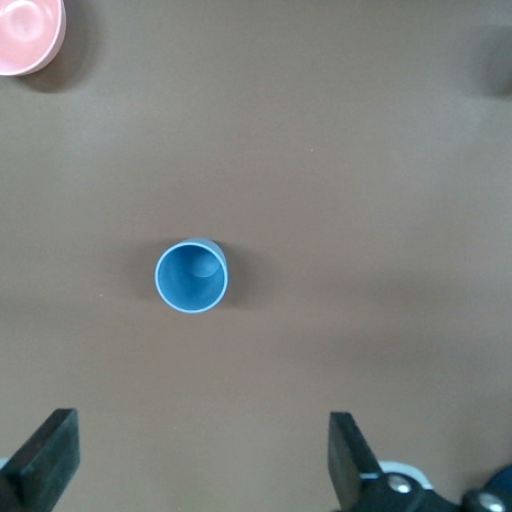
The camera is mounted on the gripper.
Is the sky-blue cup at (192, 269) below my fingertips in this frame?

No

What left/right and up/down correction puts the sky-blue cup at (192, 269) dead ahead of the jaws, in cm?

Left: 4.2 centimetres, then up: 0.9 centimetres

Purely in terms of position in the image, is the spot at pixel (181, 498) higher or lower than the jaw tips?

Lower

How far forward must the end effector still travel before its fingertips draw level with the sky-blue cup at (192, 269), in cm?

40.5 centimetres

